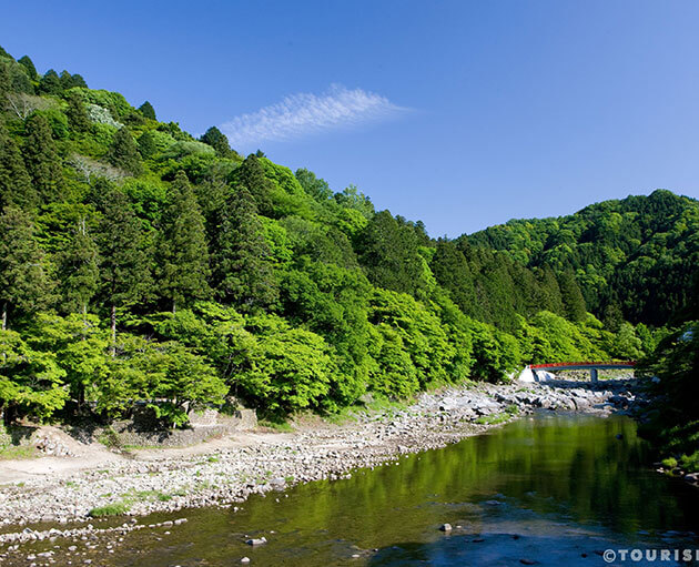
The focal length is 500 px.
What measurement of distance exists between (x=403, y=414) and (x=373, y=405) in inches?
113

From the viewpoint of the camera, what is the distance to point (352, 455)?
95.3ft

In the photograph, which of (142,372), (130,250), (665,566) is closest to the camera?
(665,566)

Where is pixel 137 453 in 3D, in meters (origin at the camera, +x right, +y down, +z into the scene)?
(-11.31, 9.04, 26.36)

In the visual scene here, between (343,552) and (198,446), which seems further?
(198,446)

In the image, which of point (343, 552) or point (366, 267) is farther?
point (366, 267)

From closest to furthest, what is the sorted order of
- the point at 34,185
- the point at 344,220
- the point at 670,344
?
1. the point at 670,344
2. the point at 34,185
3. the point at 344,220

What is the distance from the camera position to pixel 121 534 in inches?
637

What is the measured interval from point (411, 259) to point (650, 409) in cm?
3480

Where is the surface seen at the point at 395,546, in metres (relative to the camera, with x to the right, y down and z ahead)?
(1.46, 8.34, 15.70)

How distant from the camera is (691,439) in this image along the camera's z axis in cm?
2706

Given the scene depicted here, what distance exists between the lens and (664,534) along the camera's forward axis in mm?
16344

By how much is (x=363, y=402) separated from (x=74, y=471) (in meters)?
26.8

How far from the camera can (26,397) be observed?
22.8 metres

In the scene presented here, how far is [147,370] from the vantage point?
28.2 meters

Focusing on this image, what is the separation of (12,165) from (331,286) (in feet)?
104

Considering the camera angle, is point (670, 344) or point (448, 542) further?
point (670, 344)

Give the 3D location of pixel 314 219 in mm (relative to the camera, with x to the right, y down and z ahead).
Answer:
(-5091, -9373, 72125)

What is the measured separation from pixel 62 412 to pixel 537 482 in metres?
25.4

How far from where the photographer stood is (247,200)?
4509 centimetres

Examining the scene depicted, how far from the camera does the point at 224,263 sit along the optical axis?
132ft

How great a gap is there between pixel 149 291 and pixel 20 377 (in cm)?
1328

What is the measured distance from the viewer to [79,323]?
26016 millimetres
